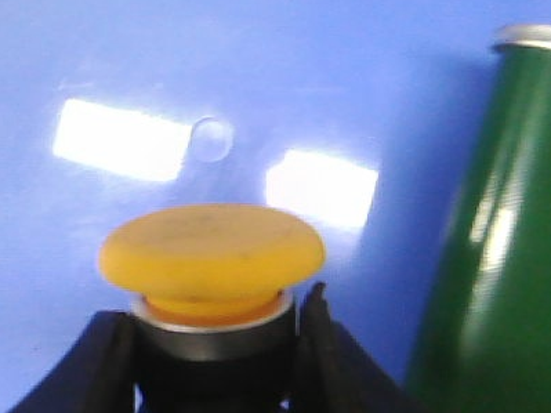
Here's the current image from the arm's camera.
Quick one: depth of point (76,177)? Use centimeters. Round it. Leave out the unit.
24
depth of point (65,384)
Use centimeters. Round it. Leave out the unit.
9
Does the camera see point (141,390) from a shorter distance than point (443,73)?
Yes
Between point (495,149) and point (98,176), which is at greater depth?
point (98,176)
